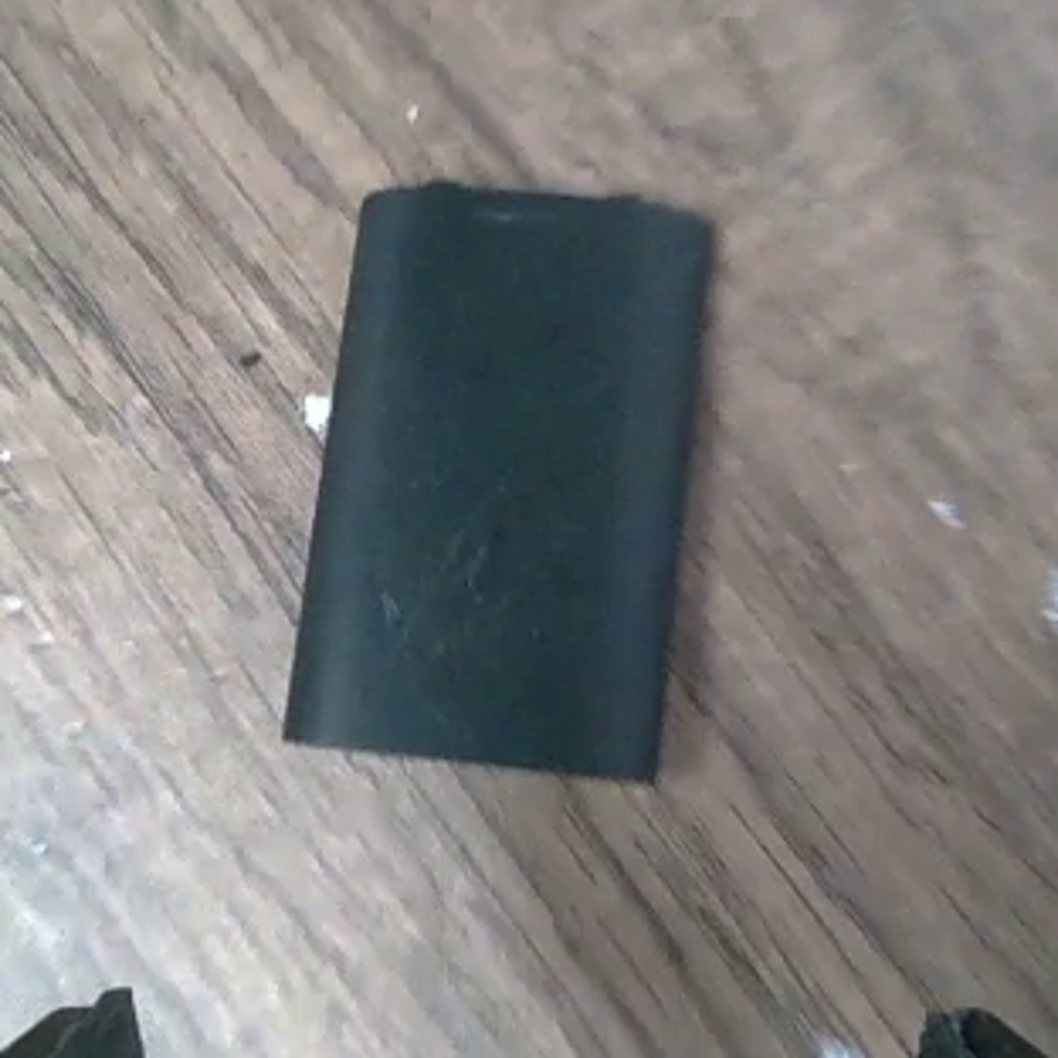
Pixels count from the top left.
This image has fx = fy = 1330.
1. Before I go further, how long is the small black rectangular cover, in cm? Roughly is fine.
6 cm
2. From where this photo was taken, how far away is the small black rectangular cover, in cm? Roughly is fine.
14 cm
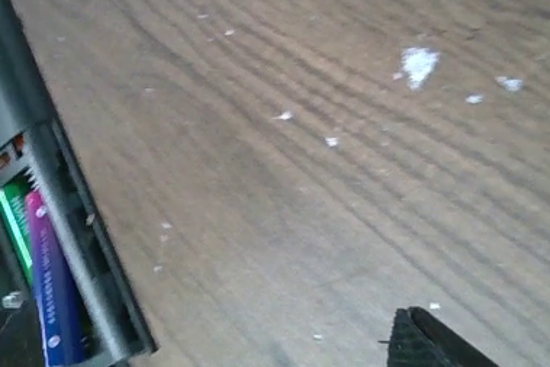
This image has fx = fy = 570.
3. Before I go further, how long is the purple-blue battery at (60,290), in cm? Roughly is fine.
4 cm
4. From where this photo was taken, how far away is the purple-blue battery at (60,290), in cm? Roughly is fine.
13 cm
